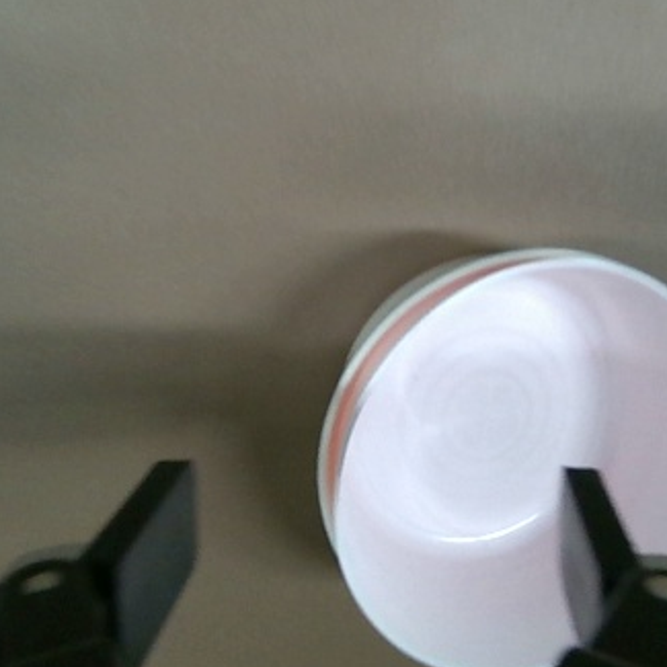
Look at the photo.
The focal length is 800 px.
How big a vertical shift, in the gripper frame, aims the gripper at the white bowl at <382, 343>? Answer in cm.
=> up by 2.7 centimeters
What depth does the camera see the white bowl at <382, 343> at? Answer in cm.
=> 21.3 centimeters
